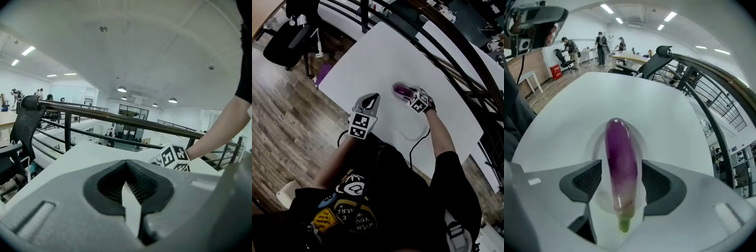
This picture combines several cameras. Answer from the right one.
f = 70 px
Using depth, how far is the plate at pixel column 597, row 143 from the surface at column 660, row 126?

17.2 cm

Using depth, how far is the surface at column 612, row 80 from the surface at column 600, row 143?

30.4 cm

Using depth, how far is the surface at column 648, row 77 from the surface at column 566, row 116?

98.3 cm

Using depth, how far is the surface at column 677, row 96 from the surface at column 615, row 102?

33.6 cm

What is the depth value of the surface at column 615, row 102?

22.8 cm

Is the surface at column 648, row 77 more remote from the camera than the plate at pixel column 597, row 143? Yes or no?

yes

